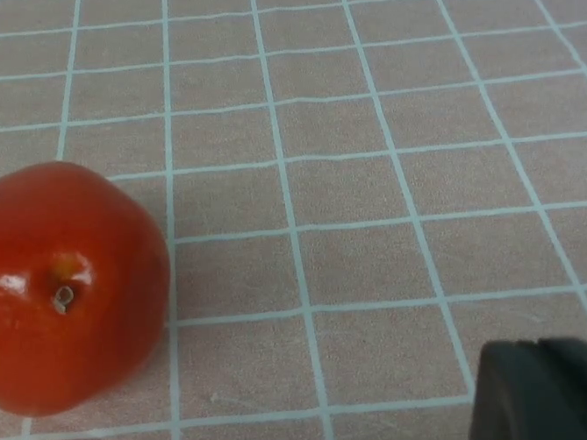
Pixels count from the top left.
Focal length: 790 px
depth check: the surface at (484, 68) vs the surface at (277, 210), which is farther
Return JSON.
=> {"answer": "surface at (484, 68)"}
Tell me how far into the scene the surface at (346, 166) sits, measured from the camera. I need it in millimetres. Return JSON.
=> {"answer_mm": 342}
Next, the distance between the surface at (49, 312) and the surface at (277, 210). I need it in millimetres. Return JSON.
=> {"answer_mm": 128}
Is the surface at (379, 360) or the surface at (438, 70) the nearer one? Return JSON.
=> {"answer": "surface at (379, 360)"}
